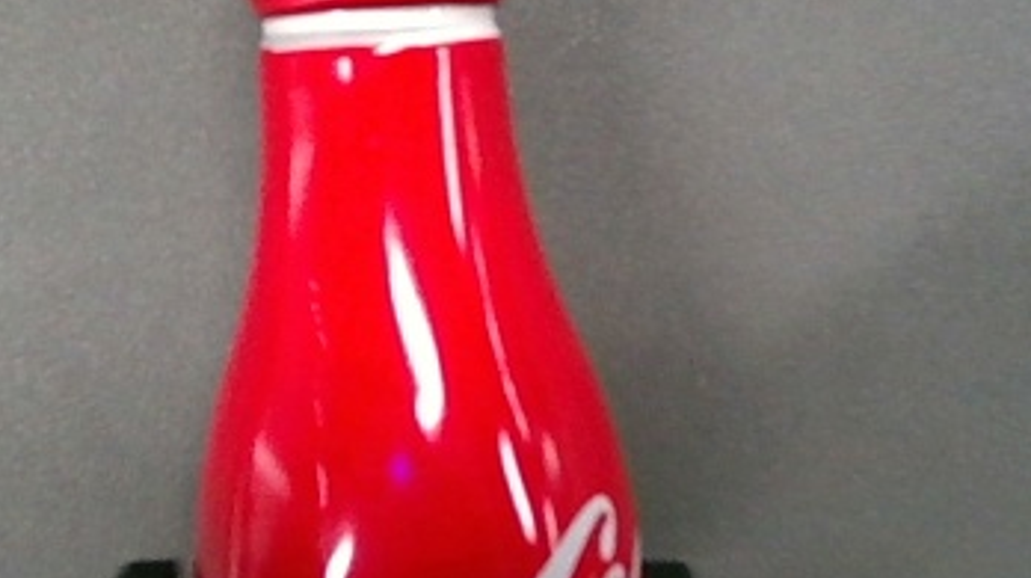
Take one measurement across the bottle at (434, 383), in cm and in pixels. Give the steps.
Physical size ≈ 4.2 cm
Opposite edges: (218, 409), (592, 365)
Apparent size = sqrt((592 - 218)^2 + (409 - 365)^2) = 377 px
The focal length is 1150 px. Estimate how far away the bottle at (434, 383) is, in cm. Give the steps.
Depth = focal length * physical size / apparent size = 1150 * 4.2 / 377 = 12.8 cm
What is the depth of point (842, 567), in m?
0.165
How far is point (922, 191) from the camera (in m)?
0.159
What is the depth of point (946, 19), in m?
0.156
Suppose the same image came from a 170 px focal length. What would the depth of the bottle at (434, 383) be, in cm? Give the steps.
Depth = focal length * physical size / apparent size = 170 * 4.2 / 377 = 1.9 cm
